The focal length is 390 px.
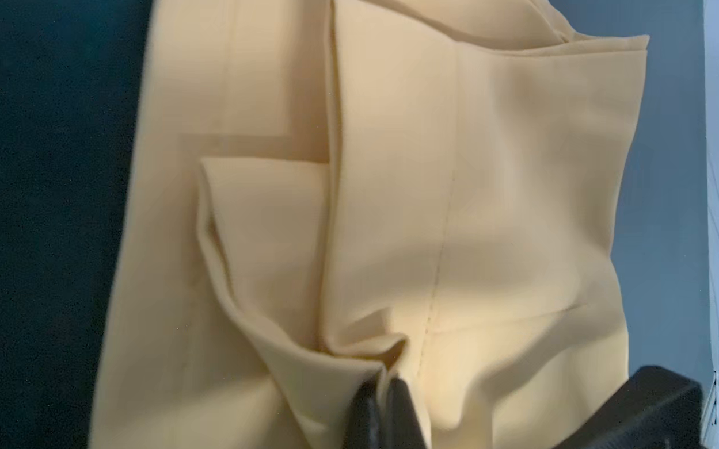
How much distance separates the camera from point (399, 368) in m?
0.111

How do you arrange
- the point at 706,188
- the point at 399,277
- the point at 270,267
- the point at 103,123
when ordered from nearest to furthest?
1. the point at 103,123
2. the point at 270,267
3. the point at 399,277
4. the point at 706,188

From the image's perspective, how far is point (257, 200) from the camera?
0.089 metres

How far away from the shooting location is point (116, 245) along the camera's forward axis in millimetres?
78

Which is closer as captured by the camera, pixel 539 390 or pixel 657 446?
pixel 657 446

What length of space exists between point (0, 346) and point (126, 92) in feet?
0.149

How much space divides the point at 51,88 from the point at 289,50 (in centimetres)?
4.4

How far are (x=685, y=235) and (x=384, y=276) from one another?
1.419 ft

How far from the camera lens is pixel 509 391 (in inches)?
5.76

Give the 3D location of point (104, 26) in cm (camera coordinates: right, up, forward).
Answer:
(-4.6, 3.4, 7.1)

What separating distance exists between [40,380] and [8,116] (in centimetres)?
4.3

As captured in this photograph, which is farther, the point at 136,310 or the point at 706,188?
the point at 706,188

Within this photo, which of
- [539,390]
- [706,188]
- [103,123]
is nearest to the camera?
[103,123]

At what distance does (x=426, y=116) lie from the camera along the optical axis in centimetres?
11.2

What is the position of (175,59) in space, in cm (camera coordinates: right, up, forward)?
(-3.6, 3.1, 7.7)

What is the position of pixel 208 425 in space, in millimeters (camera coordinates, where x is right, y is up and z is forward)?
(-33, -40, 89)

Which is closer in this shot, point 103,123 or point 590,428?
point 103,123

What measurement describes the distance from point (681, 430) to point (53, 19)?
192mm

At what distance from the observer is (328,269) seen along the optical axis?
0.336ft

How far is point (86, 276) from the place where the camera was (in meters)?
0.076

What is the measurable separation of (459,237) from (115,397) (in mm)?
98

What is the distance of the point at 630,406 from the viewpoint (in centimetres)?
12.6

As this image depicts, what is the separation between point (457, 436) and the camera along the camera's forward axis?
0.128 metres
